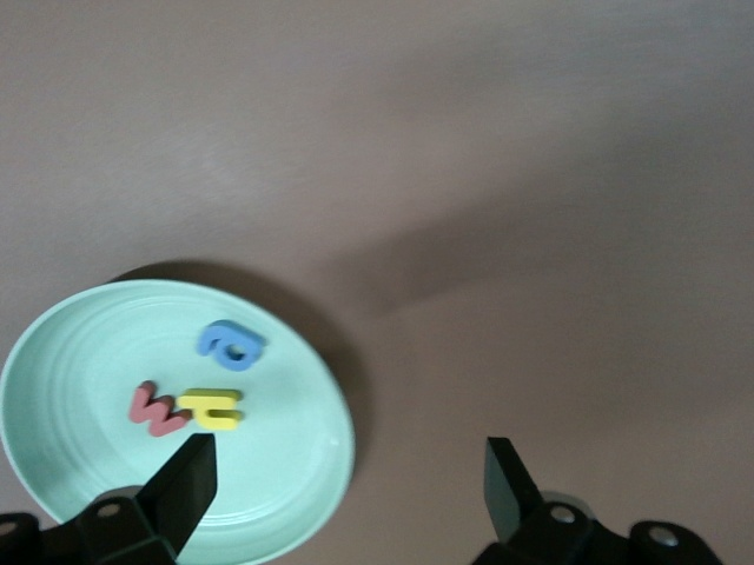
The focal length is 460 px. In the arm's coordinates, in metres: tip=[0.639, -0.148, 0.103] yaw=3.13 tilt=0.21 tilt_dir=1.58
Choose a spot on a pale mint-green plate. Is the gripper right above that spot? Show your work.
Pale mint-green plate: pixel (74, 370)
Going straight down, the gripper lands at: (361, 340)
Gap right in the image: about -0.169 m
Gap up in the image: about -0.013 m
Image right, in the arm's axes = (cos(yaw), sin(yaw)) = (cos(3.13), sin(3.13)) = (-1.000, 0.012)
Image up, in the arm's axes = (-sin(yaw), cos(yaw)) = (-0.012, -1.000)
Move = gap right * image right + gap up * image up = -0.169 * (-1.000, 0.012) + (-0.013) * (-0.012, -1.000) = (0.169, 0.011) m
Target = tip + move = (0.639, -0.148) + (0.169, 0.011) = (0.808, -0.137) m
Length of the move = sqrt(0.169^2 + 0.011^2) = 0.169 m
Lined up (within 0.02 m)? 0.169 >= 0.02, so no
